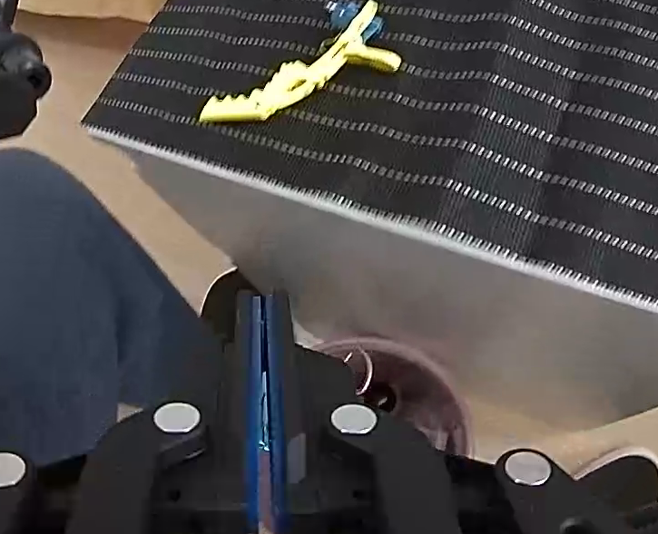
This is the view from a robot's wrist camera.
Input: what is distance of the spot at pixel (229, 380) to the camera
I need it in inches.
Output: ~3.8 inches.
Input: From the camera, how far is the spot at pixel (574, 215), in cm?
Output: ~22.2 centimetres.
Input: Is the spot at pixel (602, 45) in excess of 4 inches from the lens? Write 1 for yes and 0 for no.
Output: 1
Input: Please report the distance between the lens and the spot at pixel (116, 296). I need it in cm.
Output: ~34.8 centimetres.
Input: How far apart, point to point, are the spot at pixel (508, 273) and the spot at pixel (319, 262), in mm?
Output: ~151 millimetres.
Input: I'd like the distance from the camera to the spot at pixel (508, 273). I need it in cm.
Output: ~23.3 centimetres.
